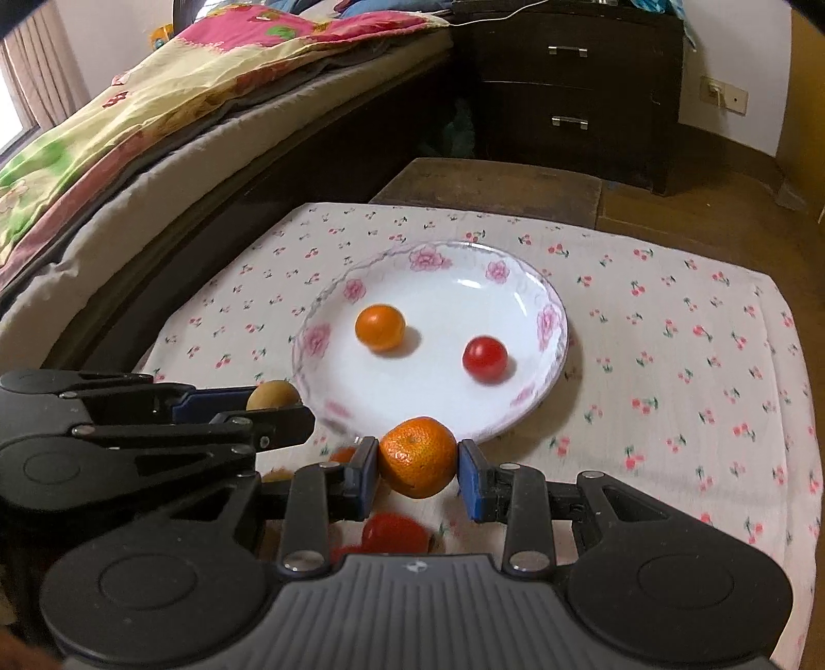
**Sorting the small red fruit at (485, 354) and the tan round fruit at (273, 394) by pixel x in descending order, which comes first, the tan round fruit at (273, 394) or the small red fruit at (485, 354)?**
the small red fruit

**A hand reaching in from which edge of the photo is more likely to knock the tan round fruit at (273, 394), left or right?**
left

